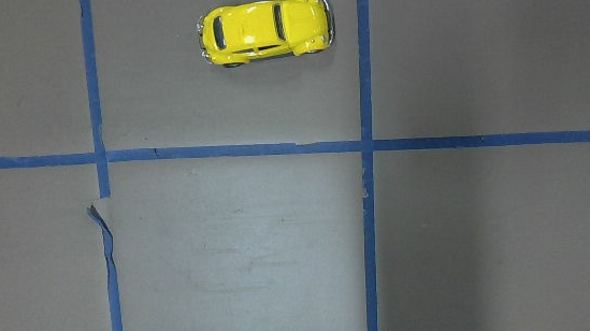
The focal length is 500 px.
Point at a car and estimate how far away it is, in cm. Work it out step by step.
Position in the image: (296, 26)
Endpoints: (199, 42), (333, 18)
Span in pixels = √((333 - 199)² + (42 - 18)²) = 136 px
Real span ≈ 11.4 cm
Distance from the camera = focal length × real span / span in pixels = 500 × 11.4 / 136 = 41.9 cm
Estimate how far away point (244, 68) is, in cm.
43.2
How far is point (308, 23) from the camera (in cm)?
40.2
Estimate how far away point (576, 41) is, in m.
0.420
